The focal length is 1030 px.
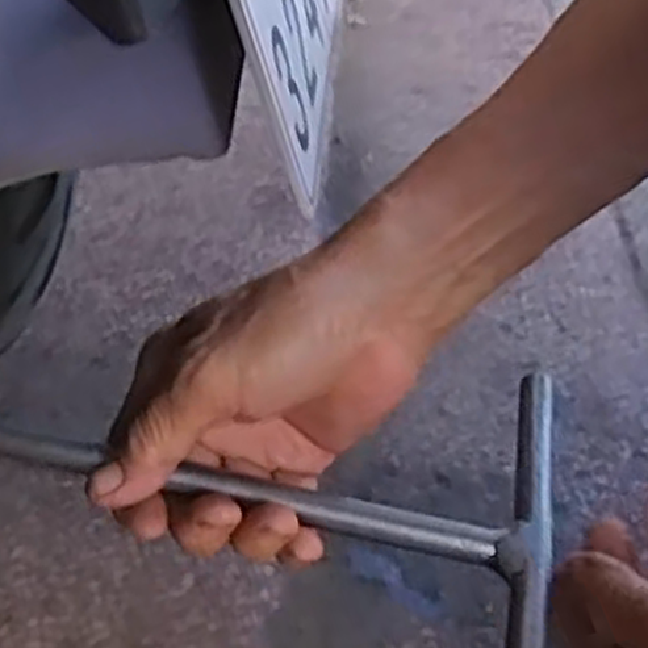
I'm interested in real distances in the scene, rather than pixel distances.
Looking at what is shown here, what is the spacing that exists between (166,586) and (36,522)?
0.065 metres

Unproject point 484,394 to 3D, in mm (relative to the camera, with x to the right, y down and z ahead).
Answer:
(84, 37, 555)

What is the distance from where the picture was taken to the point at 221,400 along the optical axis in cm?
32.9

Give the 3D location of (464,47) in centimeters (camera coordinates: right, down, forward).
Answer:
(12.4, -24.5, 93.4)

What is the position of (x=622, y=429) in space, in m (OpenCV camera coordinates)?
(0.152, 0.054, 0.549)

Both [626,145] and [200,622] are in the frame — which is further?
[200,622]

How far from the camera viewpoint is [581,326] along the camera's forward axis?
616mm

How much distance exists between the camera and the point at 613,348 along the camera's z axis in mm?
601

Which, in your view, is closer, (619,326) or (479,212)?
(479,212)

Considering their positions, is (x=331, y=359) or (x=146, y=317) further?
(x=146, y=317)

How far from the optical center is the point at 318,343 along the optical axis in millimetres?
334

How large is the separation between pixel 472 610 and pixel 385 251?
0.612ft

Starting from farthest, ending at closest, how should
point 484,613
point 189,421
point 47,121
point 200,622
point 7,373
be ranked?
point 7,373
point 484,613
point 200,622
point 189,421
point 47,121

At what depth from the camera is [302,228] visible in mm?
627

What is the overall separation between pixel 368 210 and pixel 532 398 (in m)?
0.109

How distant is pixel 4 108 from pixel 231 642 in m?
0.231

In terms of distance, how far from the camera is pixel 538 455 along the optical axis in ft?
1.250

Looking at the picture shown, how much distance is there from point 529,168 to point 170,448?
0.493 feet

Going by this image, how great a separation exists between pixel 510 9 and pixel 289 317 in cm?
77.7

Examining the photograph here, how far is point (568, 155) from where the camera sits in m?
0.351

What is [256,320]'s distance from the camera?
1.084 ft

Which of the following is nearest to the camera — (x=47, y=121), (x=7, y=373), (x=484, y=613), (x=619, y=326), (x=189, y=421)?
(x=47, y=121)

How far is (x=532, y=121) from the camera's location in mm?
346
